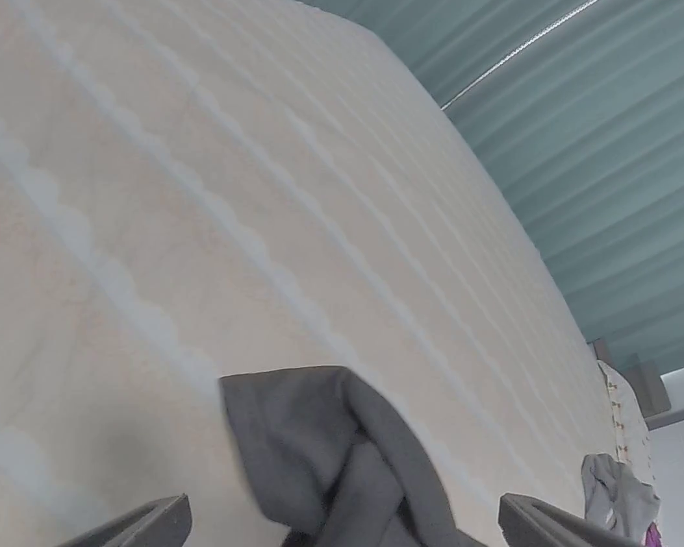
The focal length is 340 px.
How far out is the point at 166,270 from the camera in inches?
6.03

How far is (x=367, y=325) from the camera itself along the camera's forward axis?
0.23 m

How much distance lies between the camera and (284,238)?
22.1 centimetres

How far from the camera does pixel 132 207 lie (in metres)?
0.16

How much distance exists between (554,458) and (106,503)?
0.52 m

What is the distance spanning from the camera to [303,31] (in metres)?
0.52

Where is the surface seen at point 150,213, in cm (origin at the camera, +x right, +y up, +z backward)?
(-9.9, 3.4, -16.3)

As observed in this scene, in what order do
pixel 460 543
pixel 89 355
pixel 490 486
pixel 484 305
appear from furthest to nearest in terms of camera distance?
1. pixel 484 305
2. pixel 490 486
3. pixel 460 543
4. pixel 89 355

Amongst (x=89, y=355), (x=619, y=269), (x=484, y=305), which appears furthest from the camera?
(x=619, y=269)

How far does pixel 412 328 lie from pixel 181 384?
0.622 ft

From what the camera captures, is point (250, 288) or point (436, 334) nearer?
point (250, 288)

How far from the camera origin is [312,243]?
0.24 m

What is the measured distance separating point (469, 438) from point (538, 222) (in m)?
1.35

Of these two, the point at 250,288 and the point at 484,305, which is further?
the point at 484,305

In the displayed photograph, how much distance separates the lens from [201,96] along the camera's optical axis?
24.1cm

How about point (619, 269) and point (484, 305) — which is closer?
point (484, 305)

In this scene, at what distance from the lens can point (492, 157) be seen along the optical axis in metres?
1.31

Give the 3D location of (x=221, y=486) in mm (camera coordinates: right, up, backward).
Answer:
(-52, -87, -117)

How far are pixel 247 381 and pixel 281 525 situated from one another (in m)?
0.07

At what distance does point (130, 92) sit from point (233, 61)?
0.14 metres

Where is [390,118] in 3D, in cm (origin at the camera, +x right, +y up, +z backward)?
(8.0, 26.2, -54.9)

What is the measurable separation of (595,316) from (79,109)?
1.84 meters

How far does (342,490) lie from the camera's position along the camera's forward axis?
5.70 inches
